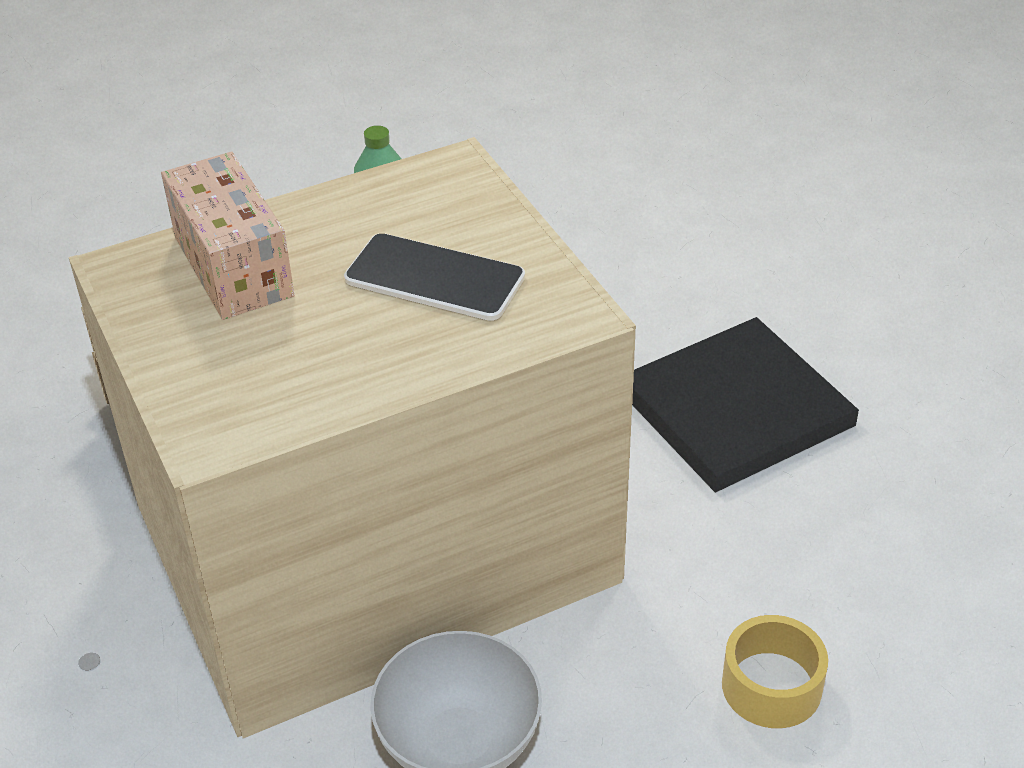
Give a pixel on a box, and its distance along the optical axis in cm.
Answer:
[228, 234], 127.6 cm

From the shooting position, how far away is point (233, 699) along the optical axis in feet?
4.439

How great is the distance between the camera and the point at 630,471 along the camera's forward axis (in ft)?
5.345

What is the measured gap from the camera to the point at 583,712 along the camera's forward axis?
1.408 m

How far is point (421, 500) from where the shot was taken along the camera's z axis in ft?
4.269

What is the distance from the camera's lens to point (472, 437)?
128.1 centimetres

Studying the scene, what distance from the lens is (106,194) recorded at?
2014 mm

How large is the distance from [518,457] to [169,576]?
42.0 cm

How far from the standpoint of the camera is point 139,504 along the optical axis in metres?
1.580

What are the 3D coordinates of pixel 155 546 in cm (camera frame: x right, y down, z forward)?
(-36.6, 16.7, 156.6)

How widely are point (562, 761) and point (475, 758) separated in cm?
7.8

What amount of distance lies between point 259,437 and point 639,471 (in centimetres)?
54.4

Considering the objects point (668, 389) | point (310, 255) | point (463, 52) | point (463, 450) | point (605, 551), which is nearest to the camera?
point (463, 450)

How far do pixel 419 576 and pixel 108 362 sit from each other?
33.5cm

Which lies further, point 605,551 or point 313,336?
point 605,551

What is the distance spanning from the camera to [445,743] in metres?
1.382

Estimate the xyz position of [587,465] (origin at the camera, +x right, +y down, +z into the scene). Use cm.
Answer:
(6.8, 7.4, 137.6)

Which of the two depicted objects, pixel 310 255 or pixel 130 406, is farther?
pixel 310 255
